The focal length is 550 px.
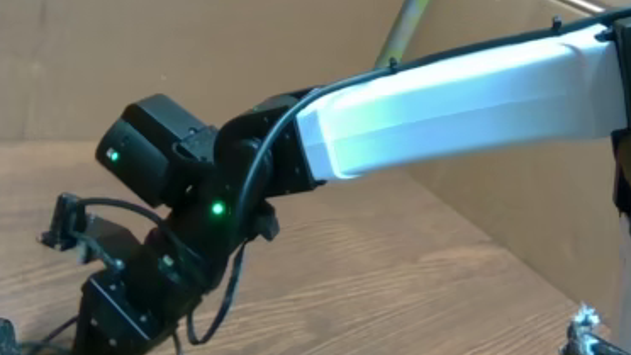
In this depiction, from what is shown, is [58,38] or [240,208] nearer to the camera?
[240,208]

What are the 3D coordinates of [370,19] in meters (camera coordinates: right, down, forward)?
(0.107, -0.310, 1.077)

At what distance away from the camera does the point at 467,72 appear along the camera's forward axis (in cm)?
31.5

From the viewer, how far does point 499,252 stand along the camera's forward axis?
1029 millimetres

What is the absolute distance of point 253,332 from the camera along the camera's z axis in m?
0.61

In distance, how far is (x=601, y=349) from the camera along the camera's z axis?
0.09 metres

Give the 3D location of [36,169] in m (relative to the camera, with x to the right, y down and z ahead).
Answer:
(-0.369, -0.011, 0.713)

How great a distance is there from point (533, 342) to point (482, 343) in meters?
0.10

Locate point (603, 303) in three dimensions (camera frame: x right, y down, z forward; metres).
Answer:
(0.480, 0.209, 0.944)

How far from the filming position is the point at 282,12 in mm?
927

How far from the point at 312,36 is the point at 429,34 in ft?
0.92

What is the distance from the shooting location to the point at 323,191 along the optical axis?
0.97 m

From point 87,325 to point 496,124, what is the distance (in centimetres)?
32.5

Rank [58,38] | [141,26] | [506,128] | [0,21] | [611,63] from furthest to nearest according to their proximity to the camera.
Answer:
1. [141,26]
2. [58,38]
3. [0,21]
4. [506,128]
5. [611,63]

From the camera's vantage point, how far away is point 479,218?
1.09 metres

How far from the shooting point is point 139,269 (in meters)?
0.39

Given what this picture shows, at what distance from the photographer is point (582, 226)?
0.96 metres

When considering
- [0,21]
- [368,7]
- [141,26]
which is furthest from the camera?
[368,7]

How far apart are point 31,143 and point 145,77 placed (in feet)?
0.62

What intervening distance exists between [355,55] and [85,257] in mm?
792

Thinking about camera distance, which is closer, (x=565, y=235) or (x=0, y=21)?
(x=0, y=21)

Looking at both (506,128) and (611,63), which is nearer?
(611,63)

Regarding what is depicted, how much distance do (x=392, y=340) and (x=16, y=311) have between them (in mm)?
423
